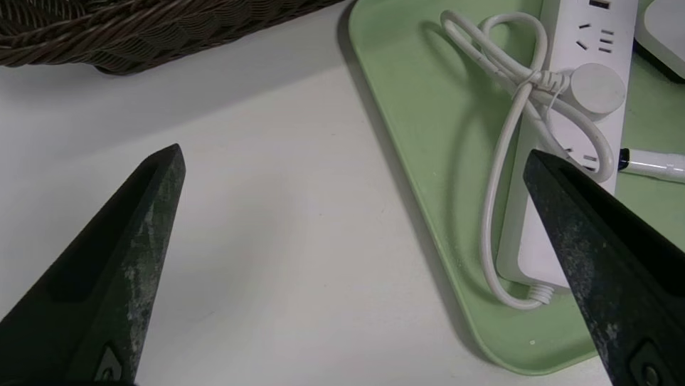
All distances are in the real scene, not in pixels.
| d(pixel [659, 217], pixel [301, 273]) | 0.225 m |
| pixel [120, 266]/pixel [659, 217] farther from lens | pixel [659, 217] |
| the white power strip at [581, 59] range from camera | 0.284 m |
| front-most of pixel [301, 273], pixel [78, 35] | pixel [78, 35] |
| d(pixel [402, 322], the white power strip at [581, 59]) | 0.193 m |
| depth at pixel [181, 372] | 0.275 m |
